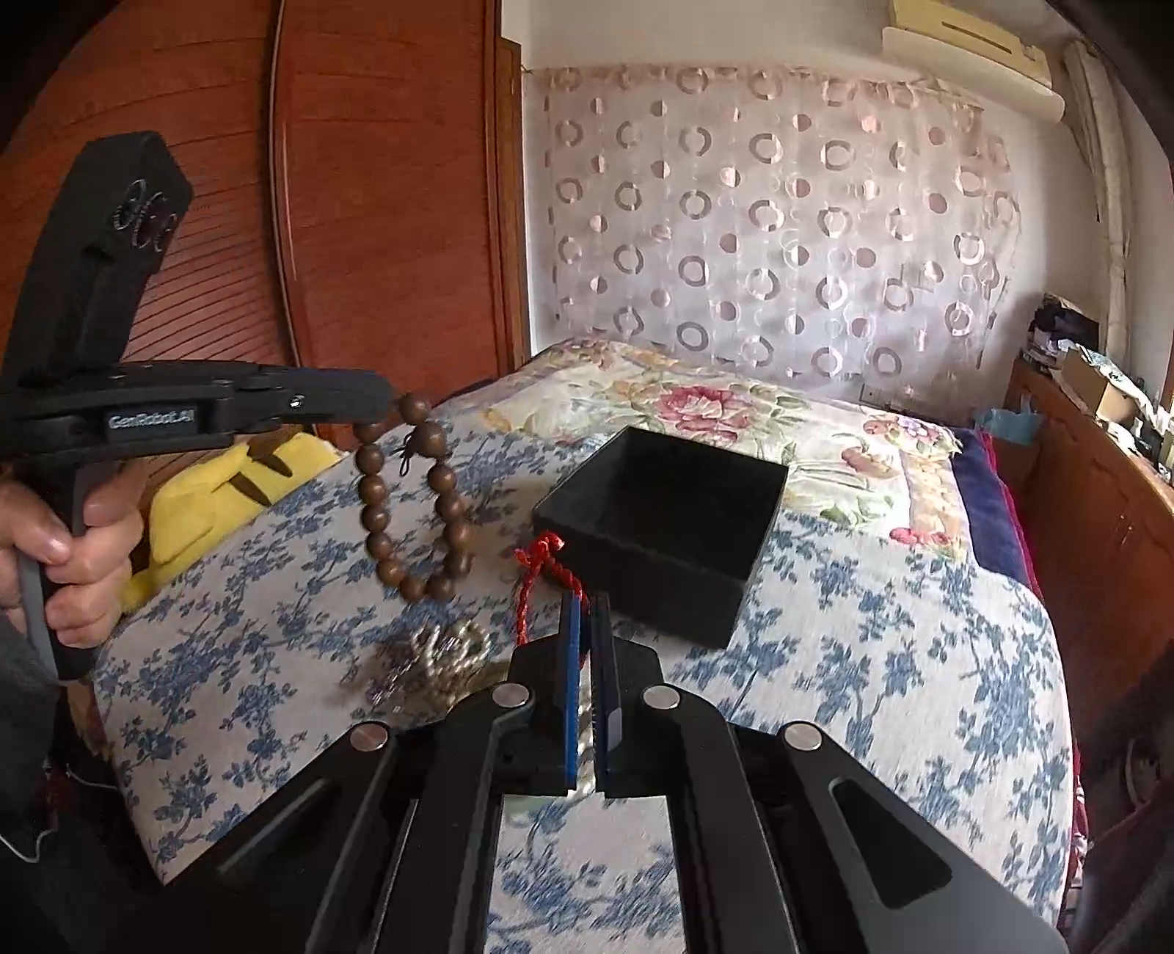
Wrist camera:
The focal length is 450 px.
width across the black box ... 14.0 centimetres
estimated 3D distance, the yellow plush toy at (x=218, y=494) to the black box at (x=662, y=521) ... 63.0 centimetres
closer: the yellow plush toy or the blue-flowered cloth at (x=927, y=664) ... The blue-flowered cloth
